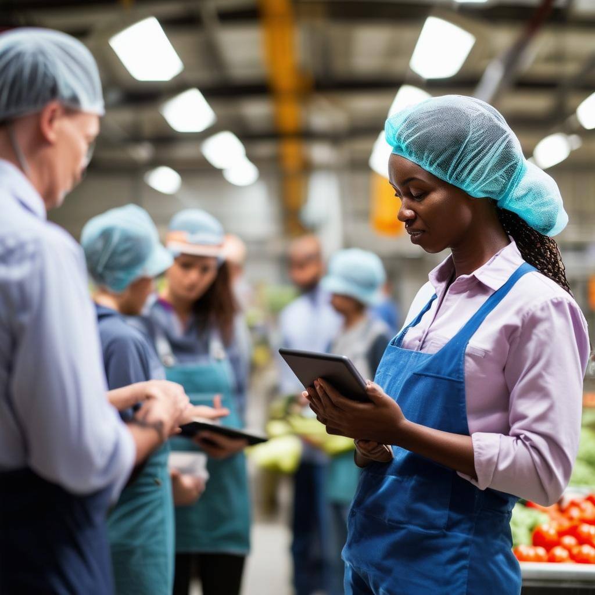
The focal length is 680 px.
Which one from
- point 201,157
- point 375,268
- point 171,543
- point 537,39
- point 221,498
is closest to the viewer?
point 171,543

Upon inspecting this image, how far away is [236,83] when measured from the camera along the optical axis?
24.8 ft

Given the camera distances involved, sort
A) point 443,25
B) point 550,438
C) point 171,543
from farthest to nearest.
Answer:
1. point 443,25
2. point 171,543
3. point 550,438

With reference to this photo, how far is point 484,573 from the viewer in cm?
127

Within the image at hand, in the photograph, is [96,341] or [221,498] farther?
[221,498]

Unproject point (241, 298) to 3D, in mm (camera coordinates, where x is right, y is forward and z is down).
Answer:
(-498, 6066, 8)

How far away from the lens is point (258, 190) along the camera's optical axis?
11.7 meters

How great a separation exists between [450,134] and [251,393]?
298 inches

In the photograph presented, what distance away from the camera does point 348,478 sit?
3111mm

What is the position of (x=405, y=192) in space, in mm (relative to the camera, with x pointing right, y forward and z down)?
(222, 1406, -217)

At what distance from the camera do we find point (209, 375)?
2.51 metres

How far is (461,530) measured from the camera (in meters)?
1.28

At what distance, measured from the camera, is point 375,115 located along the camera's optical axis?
9.58 meters

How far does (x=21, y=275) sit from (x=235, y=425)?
1780 millimetres

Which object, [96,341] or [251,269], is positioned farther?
[251,269]

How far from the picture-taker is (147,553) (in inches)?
68.9

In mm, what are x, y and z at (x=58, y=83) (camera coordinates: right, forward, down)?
(-382, 1090, -341)

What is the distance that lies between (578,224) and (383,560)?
256 inches

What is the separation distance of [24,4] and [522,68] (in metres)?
4.17

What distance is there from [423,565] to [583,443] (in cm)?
225

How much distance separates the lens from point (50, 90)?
1.09 meters

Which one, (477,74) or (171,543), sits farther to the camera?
(477,74)

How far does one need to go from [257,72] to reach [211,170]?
4.01m
